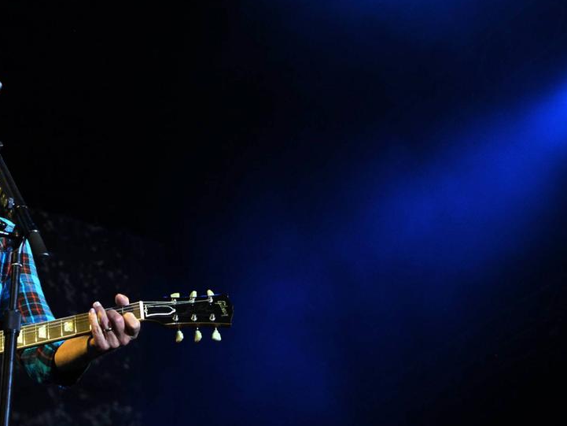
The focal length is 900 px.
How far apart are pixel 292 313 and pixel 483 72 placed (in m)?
2.69

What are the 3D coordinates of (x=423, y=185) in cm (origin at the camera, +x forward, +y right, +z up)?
(736, 111, 22)

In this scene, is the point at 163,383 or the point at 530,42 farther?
the point at 163,383

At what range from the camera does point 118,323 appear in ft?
9.28

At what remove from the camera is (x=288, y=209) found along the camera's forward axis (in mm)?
7833

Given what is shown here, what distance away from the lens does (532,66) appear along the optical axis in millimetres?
6590

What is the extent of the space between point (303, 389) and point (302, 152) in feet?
6.83

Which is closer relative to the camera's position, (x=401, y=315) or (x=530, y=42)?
(x=530, y=42)

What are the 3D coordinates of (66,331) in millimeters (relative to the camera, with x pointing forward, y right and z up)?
(2899, -705, -385)

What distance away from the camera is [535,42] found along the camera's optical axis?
21.0ft

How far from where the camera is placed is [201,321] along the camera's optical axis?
3.07 m

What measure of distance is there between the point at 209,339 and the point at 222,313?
4.90 m

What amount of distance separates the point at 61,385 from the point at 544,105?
4818 mm

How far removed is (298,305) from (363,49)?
2.58 meters

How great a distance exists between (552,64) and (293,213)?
2.44 meters

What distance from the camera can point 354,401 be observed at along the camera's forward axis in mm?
7913

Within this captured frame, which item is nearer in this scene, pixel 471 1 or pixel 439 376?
pixel 471 1

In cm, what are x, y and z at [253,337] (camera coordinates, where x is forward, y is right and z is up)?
(792, -26, -109)

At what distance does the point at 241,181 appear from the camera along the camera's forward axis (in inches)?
301

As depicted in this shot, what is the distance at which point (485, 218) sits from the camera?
7.30 meters

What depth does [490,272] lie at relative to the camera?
7.52 meters
